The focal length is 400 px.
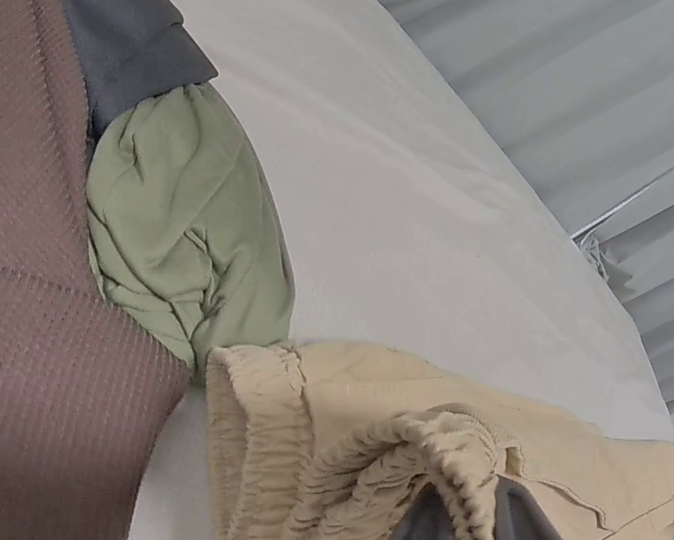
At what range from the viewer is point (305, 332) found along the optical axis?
8.93 inches

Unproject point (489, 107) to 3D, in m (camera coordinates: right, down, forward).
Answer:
(0.400, -0.457, 1.020)

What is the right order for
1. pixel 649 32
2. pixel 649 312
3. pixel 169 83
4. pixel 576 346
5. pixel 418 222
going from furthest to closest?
pixel 649 312 > pixel 649 32 > pixel 576 346 > pixel 418 222 > pixel 169 83

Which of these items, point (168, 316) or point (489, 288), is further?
point (489, 288)

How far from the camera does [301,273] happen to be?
0.812 feet

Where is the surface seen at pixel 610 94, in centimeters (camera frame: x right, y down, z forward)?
(71.7, -49.8, 88.3)

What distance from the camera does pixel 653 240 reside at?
3.592ft

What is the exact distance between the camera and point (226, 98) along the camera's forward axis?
276 mm

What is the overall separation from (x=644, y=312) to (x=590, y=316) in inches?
36.56

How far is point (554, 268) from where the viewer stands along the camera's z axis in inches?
29.17

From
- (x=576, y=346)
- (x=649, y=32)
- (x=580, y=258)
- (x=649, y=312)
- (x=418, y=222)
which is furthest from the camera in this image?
(x=649, y=312)

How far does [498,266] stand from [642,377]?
2.663 feet

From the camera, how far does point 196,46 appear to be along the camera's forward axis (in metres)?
0.226

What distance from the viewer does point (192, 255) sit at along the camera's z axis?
166 millimetres

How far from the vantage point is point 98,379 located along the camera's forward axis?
12.5 cm

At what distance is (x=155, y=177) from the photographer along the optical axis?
16.3cm

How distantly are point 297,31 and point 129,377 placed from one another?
40.6 centimetres

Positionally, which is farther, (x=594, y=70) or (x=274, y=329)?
(x=594, y=70)

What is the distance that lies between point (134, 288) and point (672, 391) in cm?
223.8

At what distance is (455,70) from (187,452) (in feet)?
3.557

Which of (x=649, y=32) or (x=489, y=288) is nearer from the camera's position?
(x=489, y=288)

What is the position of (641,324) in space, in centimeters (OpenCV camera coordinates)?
(126.2, 24.0, 137.6)

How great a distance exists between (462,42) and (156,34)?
96.7cm
